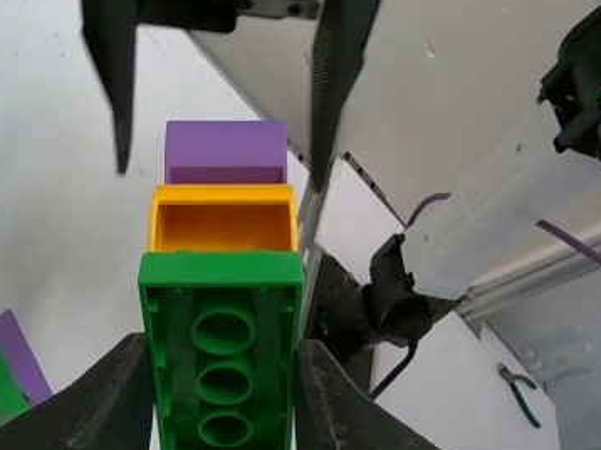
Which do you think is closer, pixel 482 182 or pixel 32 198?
pixel 32 198

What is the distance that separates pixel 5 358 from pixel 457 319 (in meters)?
0.752

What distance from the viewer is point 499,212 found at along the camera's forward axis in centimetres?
51.8

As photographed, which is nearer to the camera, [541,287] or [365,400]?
[365,400]

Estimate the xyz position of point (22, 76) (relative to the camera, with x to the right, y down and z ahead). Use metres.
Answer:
(-0.231, -0.123, 0.541)

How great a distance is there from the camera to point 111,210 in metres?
0.547

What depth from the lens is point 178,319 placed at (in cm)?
13.4

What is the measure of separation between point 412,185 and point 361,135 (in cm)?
10.6

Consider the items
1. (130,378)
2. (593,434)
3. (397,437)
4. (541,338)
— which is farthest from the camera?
(593,434)

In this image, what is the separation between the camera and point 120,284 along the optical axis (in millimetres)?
515

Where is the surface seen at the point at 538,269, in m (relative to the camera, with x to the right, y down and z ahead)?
(0.334, 0.065, 0.956)

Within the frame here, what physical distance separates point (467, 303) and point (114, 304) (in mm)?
658

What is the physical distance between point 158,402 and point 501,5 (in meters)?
0.752

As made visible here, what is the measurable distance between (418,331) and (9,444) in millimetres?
572

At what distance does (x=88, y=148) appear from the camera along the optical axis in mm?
560

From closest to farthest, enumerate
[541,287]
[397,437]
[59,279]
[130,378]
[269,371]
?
[397,437] → [130,378] → [269,371] → [59,279] → [541,287]

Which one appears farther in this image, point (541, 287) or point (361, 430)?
point (541, 287)

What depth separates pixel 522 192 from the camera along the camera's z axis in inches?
19.57

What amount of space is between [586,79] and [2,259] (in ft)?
1.339

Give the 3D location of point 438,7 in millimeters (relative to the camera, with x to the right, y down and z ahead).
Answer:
(159, -251, 802)

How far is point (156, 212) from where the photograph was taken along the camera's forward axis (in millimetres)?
143

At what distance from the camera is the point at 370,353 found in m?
0.753

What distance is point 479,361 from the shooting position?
996 millimetres
